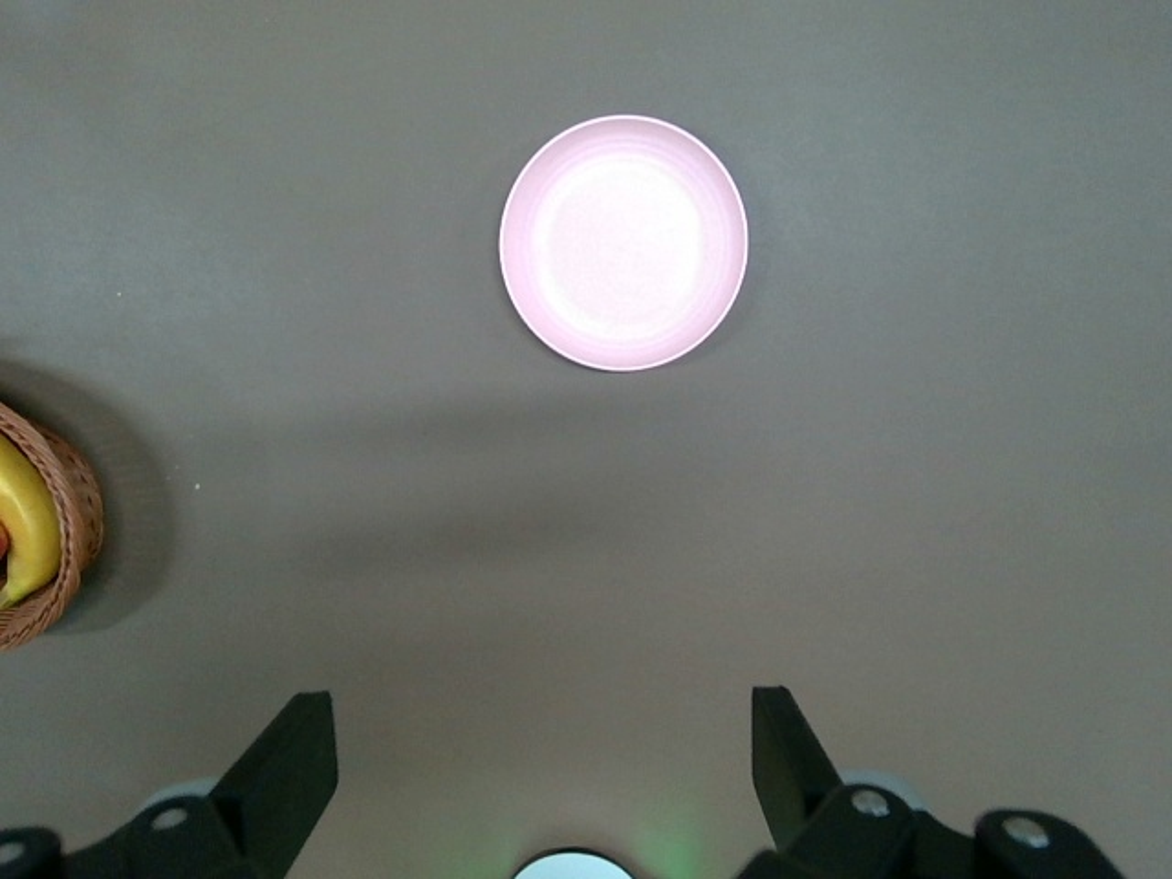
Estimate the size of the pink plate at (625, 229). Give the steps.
True size ≈ 19.6 cm
Opposite edges: (623, 116), (623, 368)
Apparent size = 368 − 116 = 252 px
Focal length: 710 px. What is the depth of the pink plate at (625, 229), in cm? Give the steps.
Depth = focal length × true size ÷ apparent size = 710 × 19.6 ÷ 252 = 55.2 cm
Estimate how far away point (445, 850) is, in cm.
70.9
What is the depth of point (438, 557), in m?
0.645
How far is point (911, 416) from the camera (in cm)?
59.9
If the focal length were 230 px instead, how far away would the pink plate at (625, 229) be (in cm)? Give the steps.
Depth = focal length × true size ÷ apparent size = 230 × 19.6 ÷ 252 = 17.9 cm
